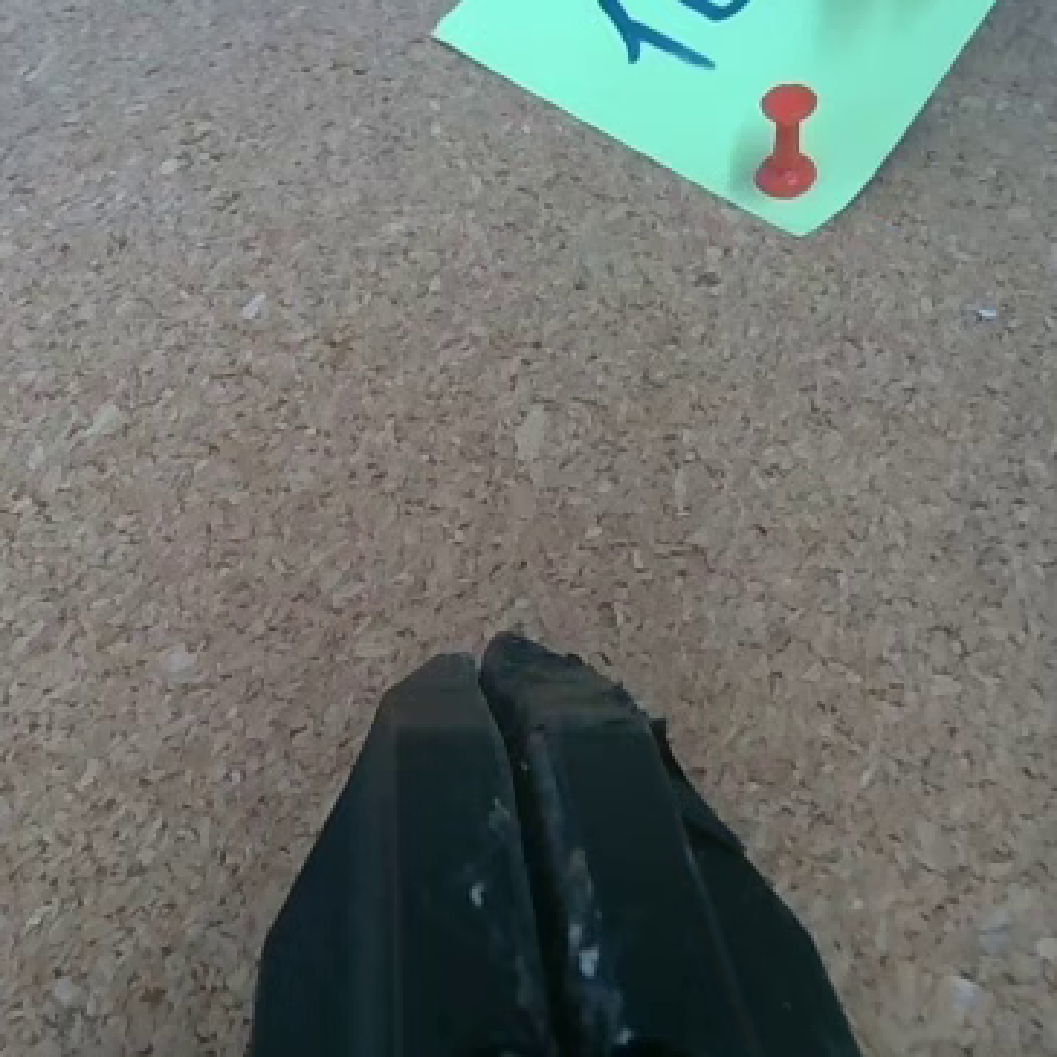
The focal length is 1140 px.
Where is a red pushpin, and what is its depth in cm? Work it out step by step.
Pixel: (789, 172)
Edge pixels: (786, 85), (786, 198)
Size in the image = 198 - 85 = 113 px
Actual size ≈ 1.4 cm
Distance from the camera = focal length · actual size / size in the image = 1140 · 1.4 / 113 = 14.1 cm
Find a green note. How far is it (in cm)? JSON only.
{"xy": [655, 7], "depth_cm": 17.9}
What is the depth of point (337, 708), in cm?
10.5
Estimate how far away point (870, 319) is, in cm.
13.2
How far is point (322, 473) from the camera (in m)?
0.123
